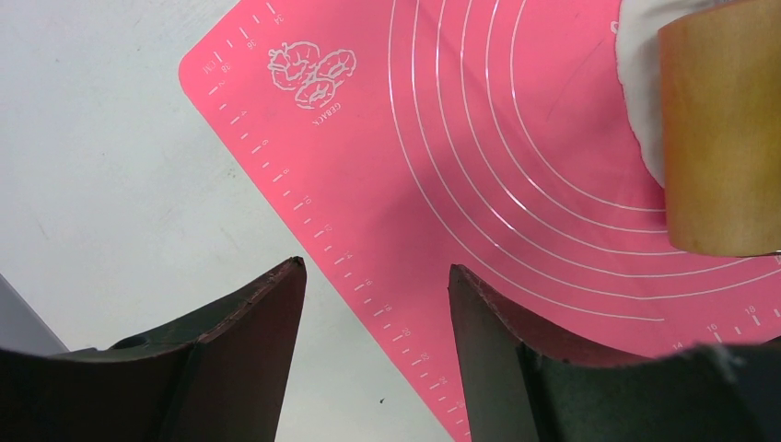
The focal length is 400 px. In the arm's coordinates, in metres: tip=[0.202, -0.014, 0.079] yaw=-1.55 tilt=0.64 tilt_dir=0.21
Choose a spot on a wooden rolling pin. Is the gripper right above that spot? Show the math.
Wooden rolling pin: pixel (719, 45)
Going straight down, the gripper lands at: (399, 223)
Offset right in the picture ~ 0.121 m
Offset up in the picture ~ 0.082 m
Picture right, in the arm's axes = (cos(yaw), sin(yaw)) = (cos(-1.55), sin(-1.55)) = (0.021, -1.000)
Picture up, in the arm's axes = (-sin(yaw), cos(yaw)) = (1.000, 0.021)
Move = offset right * picture right + offset up * picture up = 0.121 * (0.021, -1.000) + 0.082 * (1.000, 0.021) = (0.085, -0.119) m
Target = tip + move = (0.202, -0.014) + (0.085, -0.119) = (0.287, -0.133) m
Length of the move = sqrt(0.085**2 + (-0.119)**2) = 0.146 m
Lined up (within 0.02 m)? 0.146 >= 0.02, so no
